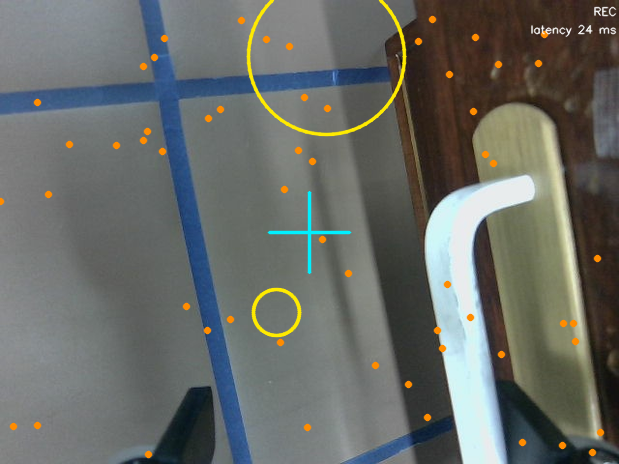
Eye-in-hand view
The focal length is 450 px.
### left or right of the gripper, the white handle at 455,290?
Right, as far as I can tell.

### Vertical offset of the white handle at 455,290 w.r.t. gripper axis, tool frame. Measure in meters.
0.044 metres up in the tool frame.

